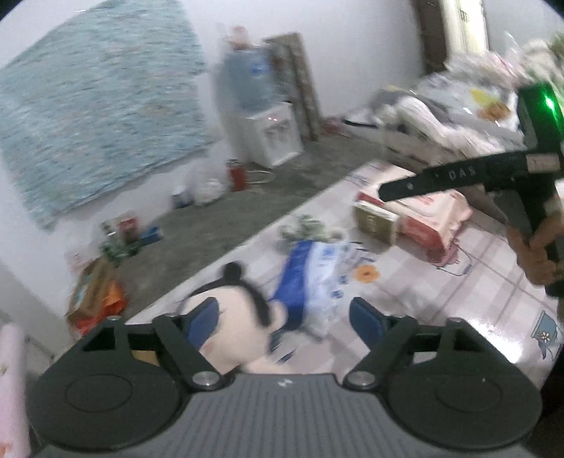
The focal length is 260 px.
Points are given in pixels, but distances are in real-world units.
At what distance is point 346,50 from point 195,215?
162.6 centimetres

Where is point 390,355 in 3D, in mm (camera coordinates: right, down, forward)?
(30, 35, 69)

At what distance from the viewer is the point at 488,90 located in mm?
429

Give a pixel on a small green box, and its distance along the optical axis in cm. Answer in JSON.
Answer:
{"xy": [375, 222], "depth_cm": 39.8}

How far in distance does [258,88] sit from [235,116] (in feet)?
0.843

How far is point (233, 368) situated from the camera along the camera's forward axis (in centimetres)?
24.3

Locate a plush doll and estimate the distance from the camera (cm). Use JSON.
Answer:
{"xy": [240, 317], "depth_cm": 26.2}

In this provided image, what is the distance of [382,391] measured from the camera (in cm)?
5.5

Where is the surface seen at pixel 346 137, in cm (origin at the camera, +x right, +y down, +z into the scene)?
(37.5, -65.0, 162.1)

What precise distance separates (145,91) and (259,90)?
651mm

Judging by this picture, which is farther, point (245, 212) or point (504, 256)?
point (245, 212)

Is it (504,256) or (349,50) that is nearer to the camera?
(504,256)

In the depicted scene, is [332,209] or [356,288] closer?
[356,288]

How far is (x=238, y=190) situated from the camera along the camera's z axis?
4.785 feet

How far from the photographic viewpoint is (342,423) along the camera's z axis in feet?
0.144

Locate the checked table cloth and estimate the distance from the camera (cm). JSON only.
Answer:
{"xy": [458, 299], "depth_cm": 29.2}

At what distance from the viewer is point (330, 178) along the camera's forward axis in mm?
1314

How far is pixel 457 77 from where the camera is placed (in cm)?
50.6

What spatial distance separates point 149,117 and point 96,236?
0.732m

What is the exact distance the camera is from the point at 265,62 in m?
1.251
